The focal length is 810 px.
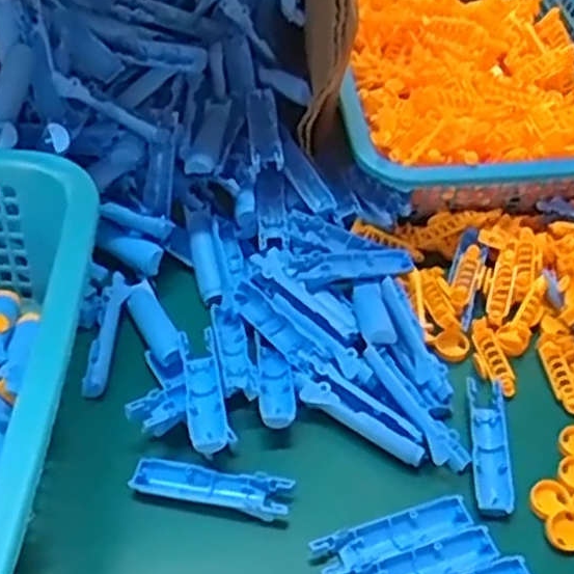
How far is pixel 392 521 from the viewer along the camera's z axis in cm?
38.7

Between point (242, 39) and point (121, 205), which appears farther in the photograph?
point (242, 39)

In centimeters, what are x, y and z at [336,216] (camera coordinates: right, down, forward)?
(3.1, -4.4, 50.5)

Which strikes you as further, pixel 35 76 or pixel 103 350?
pixel 35 76

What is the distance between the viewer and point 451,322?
1.512 feet

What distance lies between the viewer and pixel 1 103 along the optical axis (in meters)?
0.484

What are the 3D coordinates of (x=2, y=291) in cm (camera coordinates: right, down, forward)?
(-16.3, 0.2, 47.2)

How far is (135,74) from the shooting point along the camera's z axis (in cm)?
52.7

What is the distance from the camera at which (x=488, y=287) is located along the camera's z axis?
0.485 meters

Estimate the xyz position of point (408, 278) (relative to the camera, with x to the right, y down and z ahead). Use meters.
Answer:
(0.074, -0.005, 0.489)

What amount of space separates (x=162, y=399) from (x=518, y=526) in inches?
7.41

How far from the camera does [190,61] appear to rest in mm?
502

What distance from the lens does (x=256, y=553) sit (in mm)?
391

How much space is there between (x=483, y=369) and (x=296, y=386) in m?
0.110

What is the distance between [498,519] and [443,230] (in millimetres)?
199

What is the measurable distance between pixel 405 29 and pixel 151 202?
24.2cm

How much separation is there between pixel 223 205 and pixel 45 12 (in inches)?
6.42

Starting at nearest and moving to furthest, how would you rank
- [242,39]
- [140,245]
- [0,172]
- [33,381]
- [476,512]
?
[33,381]
[476,512]
[0,172]
[140,245]
[242,39]

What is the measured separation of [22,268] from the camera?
0.474 metres

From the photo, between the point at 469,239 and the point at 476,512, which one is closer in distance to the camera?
the point at 476,512

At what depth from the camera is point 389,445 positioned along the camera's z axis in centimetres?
41.3

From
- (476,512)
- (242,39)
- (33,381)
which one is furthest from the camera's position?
(242,39)

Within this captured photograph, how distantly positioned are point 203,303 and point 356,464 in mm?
140
